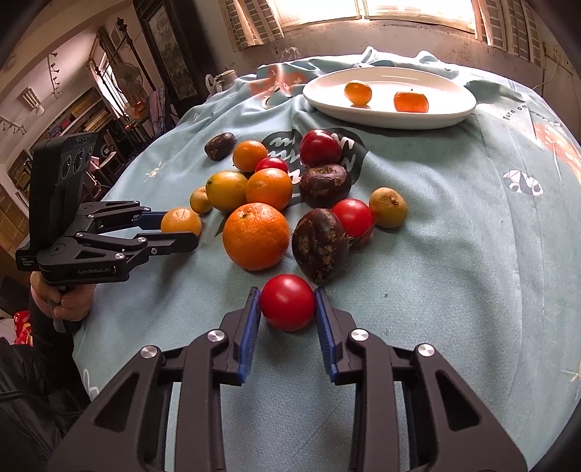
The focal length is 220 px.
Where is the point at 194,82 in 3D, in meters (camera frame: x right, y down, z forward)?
(-0.684, -1.133, 1.245)

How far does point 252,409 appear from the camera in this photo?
9.6 centimetres

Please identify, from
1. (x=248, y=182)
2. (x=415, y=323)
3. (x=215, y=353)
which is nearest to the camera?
(x=215, y=353)

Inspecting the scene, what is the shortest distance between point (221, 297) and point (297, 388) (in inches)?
3.24

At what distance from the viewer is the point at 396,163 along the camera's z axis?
17.5 cm

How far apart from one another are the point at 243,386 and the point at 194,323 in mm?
60

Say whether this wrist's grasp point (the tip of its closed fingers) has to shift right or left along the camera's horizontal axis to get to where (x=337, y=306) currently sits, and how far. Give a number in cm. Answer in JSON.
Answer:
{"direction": "right", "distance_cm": 2.8}

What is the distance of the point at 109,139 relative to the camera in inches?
104.51

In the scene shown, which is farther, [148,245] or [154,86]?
[154,86]

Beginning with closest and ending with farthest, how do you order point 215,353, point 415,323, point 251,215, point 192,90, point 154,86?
point 215,353, point 415,323, point 251,215, point 192,90, point 154,86

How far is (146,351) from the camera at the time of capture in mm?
60

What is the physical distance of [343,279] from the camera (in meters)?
0.134

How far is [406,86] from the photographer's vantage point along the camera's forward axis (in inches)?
10.92

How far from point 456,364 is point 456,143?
0.689ft

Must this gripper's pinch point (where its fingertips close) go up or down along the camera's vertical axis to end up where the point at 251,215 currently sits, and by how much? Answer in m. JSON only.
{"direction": "up", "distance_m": 0.050}

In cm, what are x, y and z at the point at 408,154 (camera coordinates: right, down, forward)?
(11.4, -7.8, 17.9)

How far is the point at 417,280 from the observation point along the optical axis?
11.5cm

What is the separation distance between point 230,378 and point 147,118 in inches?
117.54

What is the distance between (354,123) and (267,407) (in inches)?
10.73

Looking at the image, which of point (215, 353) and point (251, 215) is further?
point (251, 215)

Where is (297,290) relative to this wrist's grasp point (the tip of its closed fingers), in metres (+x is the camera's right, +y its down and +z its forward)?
(0.003, -0.010, -0.020)

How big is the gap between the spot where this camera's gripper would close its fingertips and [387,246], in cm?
7.2

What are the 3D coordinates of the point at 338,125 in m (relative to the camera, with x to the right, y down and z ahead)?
(0.059, -0.130, 0.232)

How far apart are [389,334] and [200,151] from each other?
0.337 metres

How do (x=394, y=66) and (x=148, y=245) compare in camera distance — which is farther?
(x=394, y=66)

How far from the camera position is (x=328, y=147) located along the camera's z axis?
18.2cm

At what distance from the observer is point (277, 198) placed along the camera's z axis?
171 mm
